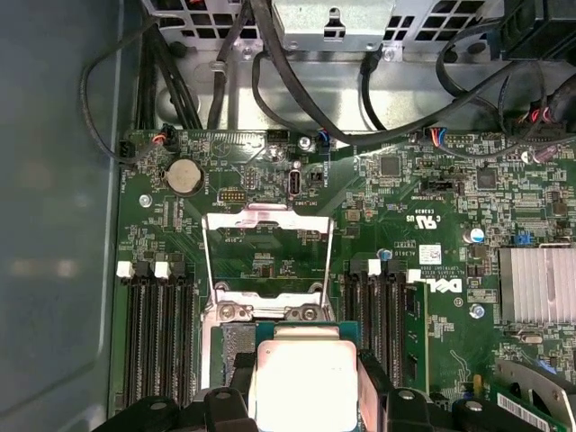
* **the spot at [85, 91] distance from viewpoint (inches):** 6.9
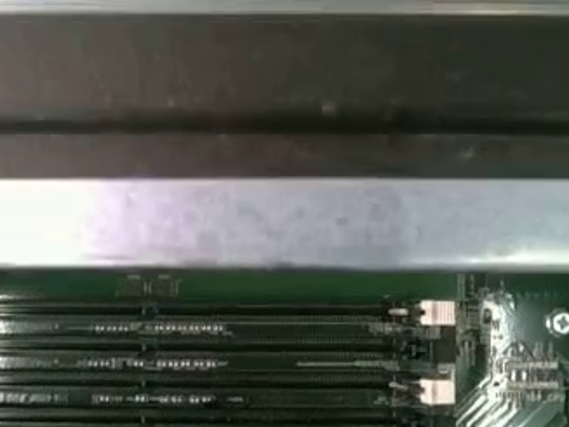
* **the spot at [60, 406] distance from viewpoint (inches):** 7.4
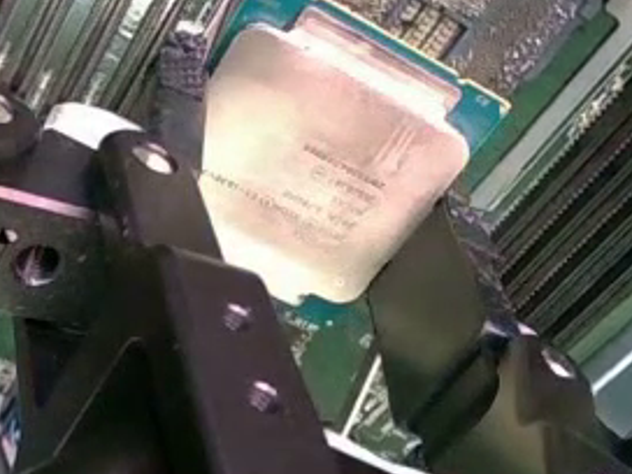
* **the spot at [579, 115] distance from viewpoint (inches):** 8.0
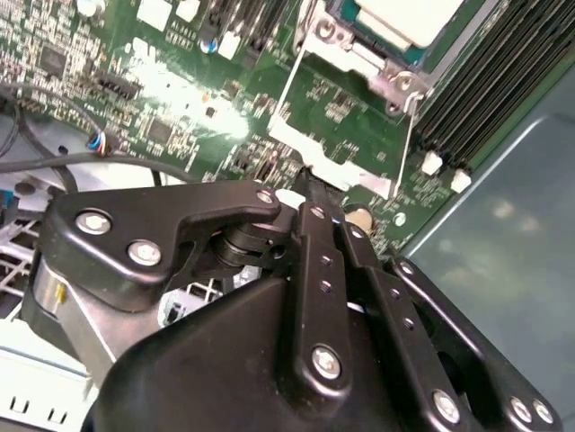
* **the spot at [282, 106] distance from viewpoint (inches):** 7.3
